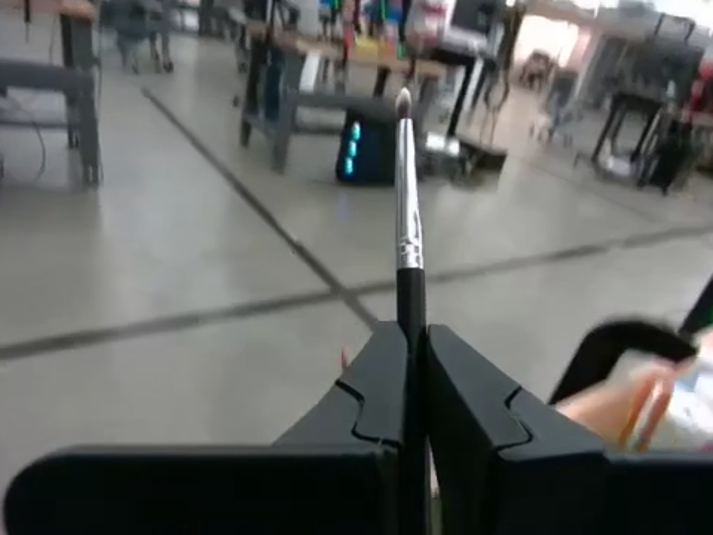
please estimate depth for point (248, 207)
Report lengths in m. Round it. approx. 2.55 meters
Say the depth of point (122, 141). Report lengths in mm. approx. 2987 millimeters
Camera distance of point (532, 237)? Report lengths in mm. approx. 3035 millimeters
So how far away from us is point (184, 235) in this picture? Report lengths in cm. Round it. approx. 215 centimeters
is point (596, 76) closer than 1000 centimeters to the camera yep
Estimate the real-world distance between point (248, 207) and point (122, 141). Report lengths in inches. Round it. approx. 42 inches
